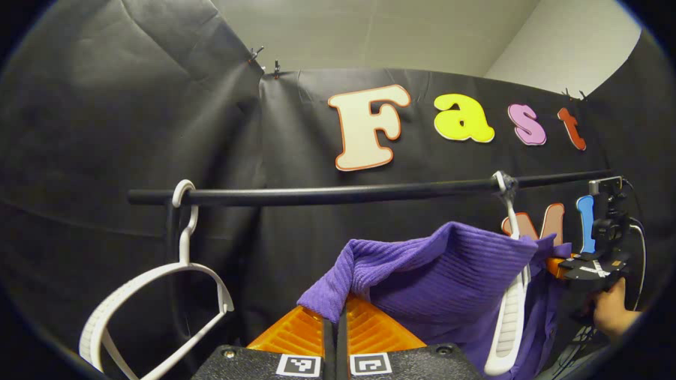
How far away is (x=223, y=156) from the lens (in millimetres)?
493

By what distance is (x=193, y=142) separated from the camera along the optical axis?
1.311 ft

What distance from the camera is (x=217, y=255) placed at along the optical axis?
1.391 ft

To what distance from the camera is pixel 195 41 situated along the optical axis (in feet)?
1.265

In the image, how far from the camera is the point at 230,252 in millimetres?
462

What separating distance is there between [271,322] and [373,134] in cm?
63.7

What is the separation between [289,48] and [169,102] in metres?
1.809

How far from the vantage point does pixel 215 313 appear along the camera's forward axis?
390 mm

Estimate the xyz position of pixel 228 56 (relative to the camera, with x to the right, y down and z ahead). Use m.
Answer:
(-0.319, -0.437, 0.542)

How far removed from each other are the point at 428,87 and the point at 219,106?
2.305 ft

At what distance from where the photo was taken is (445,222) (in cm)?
59.3

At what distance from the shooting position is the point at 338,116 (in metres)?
0.712

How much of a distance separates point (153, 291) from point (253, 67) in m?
0.811

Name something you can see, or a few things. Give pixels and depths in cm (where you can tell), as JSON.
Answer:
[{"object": "white hanger", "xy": [509, 309]}, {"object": "purple garment", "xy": [448, 275]}, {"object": "black rail", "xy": [334, 194], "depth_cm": 20.7}]

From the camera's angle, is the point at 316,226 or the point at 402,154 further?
the point at 402,154

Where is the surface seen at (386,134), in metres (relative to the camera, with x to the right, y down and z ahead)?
(0.143, -0.183, 0.672)

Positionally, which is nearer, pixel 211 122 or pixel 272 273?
pixel 211 122

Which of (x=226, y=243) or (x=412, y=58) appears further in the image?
(x=412, y=58)
